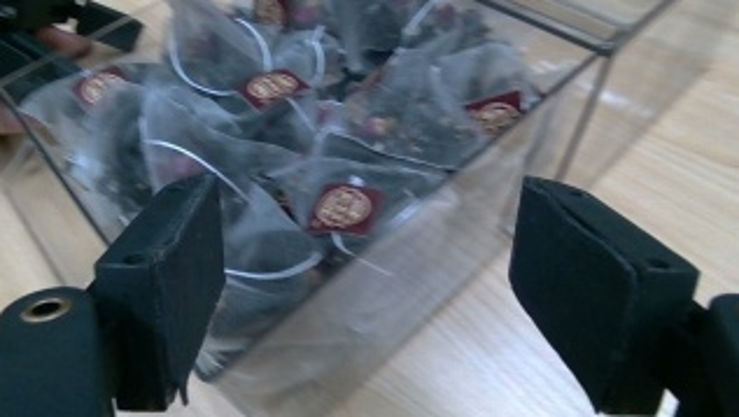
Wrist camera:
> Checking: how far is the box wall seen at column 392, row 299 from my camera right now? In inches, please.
6.7
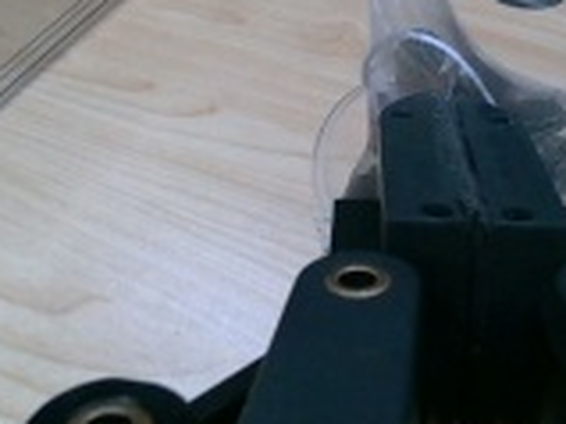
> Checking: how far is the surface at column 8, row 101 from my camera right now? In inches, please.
13.3
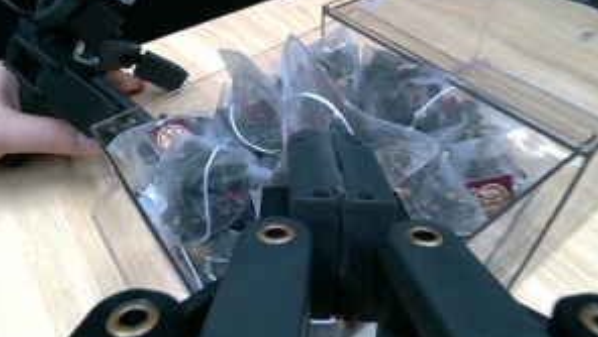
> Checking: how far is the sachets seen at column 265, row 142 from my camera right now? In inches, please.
7.6
